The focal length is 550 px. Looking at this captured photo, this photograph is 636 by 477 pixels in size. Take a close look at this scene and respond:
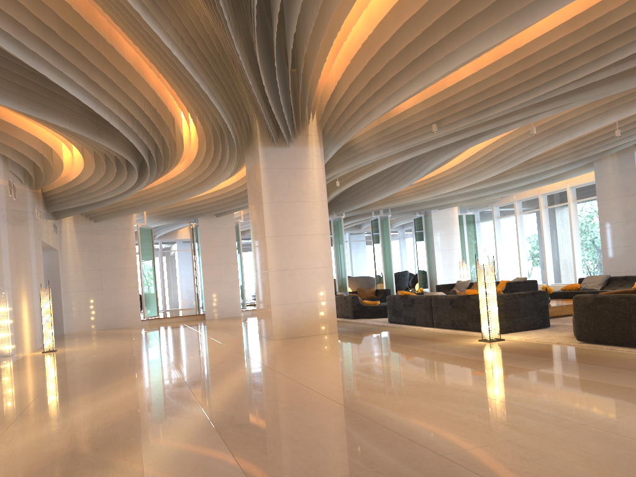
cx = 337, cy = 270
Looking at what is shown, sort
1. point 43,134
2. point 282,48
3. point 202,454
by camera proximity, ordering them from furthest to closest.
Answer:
point 43,134 > point 282,48 > point 202,454

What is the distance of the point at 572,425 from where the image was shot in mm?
3309

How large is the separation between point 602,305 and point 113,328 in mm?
15885

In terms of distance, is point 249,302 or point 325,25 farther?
point 249,302

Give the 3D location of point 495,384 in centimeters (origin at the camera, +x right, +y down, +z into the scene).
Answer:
(133, 97, 465)

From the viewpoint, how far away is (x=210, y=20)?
245 inches

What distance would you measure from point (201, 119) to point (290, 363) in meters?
4.99

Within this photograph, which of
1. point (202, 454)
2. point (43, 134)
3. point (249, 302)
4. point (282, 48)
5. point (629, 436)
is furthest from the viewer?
point (249, 302)

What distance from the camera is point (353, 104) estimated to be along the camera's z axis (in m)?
8.90

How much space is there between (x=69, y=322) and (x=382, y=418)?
54.1 ft

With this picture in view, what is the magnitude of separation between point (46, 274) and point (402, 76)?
1393cm

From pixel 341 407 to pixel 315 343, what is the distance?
4.69m

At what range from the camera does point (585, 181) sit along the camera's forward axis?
1785 cm

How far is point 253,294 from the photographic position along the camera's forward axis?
27300 millimetres

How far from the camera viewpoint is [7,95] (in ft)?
22.6

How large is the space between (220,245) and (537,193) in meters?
11.5

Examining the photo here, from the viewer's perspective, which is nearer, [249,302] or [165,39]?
[165,39]

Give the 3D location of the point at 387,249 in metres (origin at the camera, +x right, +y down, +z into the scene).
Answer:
(2.02, -0.84, 22.14)

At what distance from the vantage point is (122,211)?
16960 mm

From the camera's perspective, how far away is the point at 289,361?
23.2 ft

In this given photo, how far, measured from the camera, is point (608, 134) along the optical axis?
12236 millimetres

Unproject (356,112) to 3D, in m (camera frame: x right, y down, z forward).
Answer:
(0.32, -2.62, 9.15)

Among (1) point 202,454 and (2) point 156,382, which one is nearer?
(1) point 202,454
